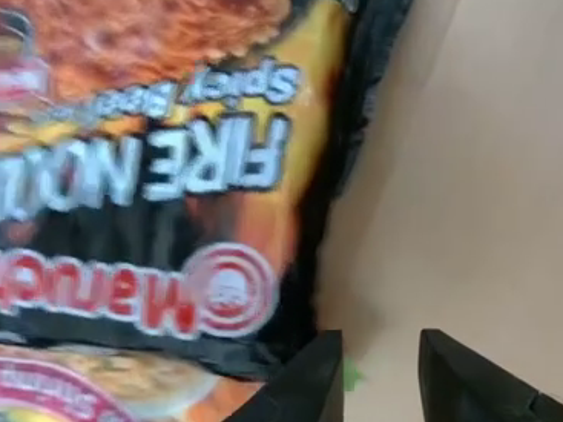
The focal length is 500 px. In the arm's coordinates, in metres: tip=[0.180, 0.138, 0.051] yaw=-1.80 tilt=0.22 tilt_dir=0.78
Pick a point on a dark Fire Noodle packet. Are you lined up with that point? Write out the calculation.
Dark Fire Noodle packet: at (128, 155)
Spot straight below the gripper: (409, 283)
Error right in the picture ≈ -0.069 m
Error up in the picture ≈ 0.044 m
Picture right, in the arm's axes = (cos(yaw), sin(yaw)) = (cos(-1.80), sin(-1.80)) = (-0.227, -0.974)
Picture up, in the arm's axes = (-sin(yaw), cos(yaw)) = (0.974, -0.227)
Move = error right × picture right + error up × picture up = -0.069 × (-0.227, -0.974) + 0.044 × (0.974, -0.227) = (0.059, 0.057) m
Goal = tip + move = (0.180, 0.138) + (0.059, 0.057) = (0.239, 0.195) m
Length of the move = √(0.059² + 0.057²) = 0.082 m
Lined up (within 0.02 m)? 0.082 ≥ 0.02, so no
